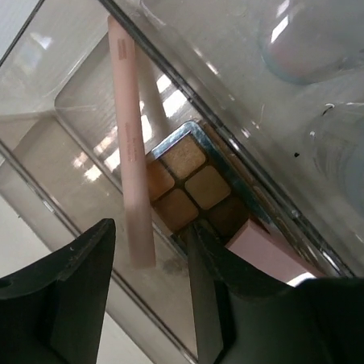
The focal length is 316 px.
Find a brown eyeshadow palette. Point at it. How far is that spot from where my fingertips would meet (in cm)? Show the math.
Where the fingertips would meet: pixel (149, 227), depth ≈ 14.9 cm
Brown eyeshadow palette: pixel (194, 185), depth ≈ 16.5 cm
Ahead = object depth − fingertip depth = 16.5 − 14.9 = 1.6 cm
Right of the fingertips ≈ 2.3 cm
Down from the fingertips ≈ -2.0 cm
Total distance = √(ahead² + right² + down²) = √(1.6² + 2.3² + (-2.0)²) = 3.4 cm
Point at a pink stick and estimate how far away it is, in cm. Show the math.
Position in the image: (130, 154)
Edge pixels: (119, 24), (143, 268)
Size in pixels = √((143 − 119)² + (268 − 24)²) = 245 px
Actual size ≈ 11.7 cm
Depth = focal length × actual size / size in pixels = 316 × 11.7 / 245 = 15.1 cm
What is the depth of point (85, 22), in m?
0.177
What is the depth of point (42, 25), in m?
0.185
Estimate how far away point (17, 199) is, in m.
0.225
